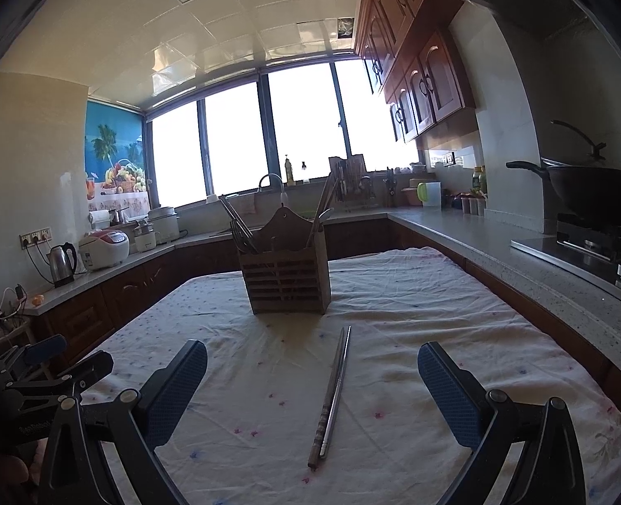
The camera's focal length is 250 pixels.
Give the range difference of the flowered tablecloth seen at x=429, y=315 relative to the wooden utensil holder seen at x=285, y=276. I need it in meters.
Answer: -0.08 m
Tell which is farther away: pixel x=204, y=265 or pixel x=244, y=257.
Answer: pixel x=204, y=265
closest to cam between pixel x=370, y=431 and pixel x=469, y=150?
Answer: pixel x=370, y=431
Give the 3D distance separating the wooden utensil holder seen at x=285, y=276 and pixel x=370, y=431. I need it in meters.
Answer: 0.29 m
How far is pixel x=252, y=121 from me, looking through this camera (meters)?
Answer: 2.09 m
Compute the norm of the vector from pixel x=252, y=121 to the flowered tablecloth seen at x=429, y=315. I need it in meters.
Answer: 2.30 m
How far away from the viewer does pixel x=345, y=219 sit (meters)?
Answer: 1.46 m
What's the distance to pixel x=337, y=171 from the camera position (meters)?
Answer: 1.74 m
